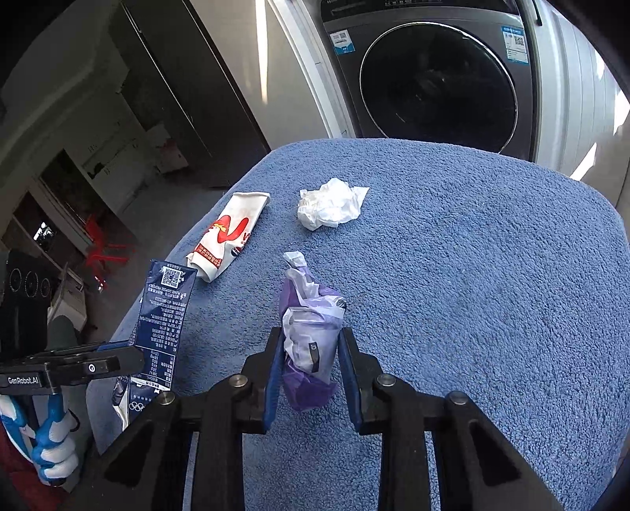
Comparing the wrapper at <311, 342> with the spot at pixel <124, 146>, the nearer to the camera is the wrapper at <311, 342>.
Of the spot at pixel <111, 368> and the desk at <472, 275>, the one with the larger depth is the desk at <472, 275>.
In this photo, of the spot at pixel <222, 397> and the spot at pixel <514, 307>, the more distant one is the spot at pixel <514, 307>.
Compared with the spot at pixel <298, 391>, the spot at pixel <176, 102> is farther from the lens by 90.5 cm.
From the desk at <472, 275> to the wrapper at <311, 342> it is 13.4 cm.
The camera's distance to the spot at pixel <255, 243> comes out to 26.8 cm.
